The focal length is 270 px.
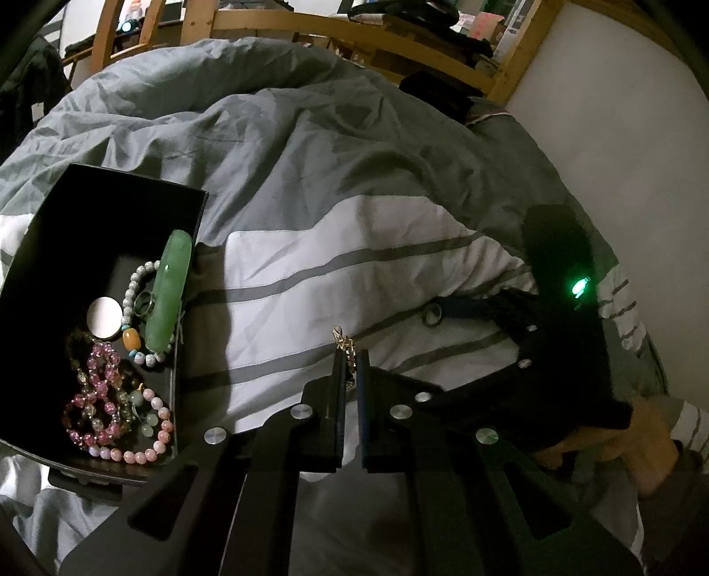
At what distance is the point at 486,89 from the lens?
2.452 ft

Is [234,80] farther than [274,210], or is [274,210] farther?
[234,80]

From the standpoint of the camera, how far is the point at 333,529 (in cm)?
9.2

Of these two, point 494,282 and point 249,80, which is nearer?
point 494,282

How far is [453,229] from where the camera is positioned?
0.217 meters

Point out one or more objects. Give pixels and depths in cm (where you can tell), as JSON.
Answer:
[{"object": "box", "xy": [111, 208]}, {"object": "little chain", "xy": [346, 343]}, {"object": "rumpled grey-and-white striped duvet", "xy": [354, 247], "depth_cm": 18.5}, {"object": "green bangle", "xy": [170, 288]}]

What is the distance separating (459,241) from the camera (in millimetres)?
218

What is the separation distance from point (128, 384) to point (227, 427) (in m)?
0.071

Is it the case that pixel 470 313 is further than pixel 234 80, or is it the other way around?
pixel 234 80

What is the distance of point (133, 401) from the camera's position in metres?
0.117

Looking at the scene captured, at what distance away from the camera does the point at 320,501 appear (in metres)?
0.110

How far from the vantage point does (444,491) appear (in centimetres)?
4.7

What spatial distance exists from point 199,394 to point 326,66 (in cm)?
50.2

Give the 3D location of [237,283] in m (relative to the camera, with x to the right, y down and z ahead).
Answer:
(-0.078, -0.008, 0.175)

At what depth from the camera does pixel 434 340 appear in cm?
22.3

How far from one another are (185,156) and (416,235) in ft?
0.683

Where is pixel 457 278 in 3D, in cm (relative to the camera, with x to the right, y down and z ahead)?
(9.1, -1.4, 22.1)

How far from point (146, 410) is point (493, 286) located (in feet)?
0.942
